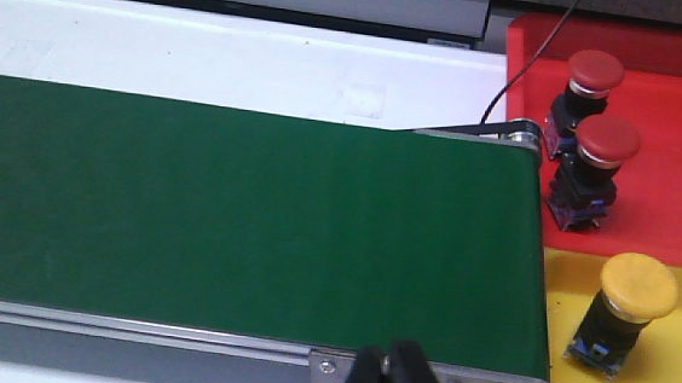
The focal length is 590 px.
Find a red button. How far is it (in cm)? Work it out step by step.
Pixel: (597, 70)
Edges: (570, 70), (623, 70)
Size in pixels = 623 - 570 = 53 px
True size: about 3.4 cm
Depth = focal length * true size / size in pixels = 590 * 3.4 / 53 = 37.8 cm
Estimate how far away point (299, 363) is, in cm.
27.9
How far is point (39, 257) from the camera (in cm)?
29.0
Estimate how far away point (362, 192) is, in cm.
33.0
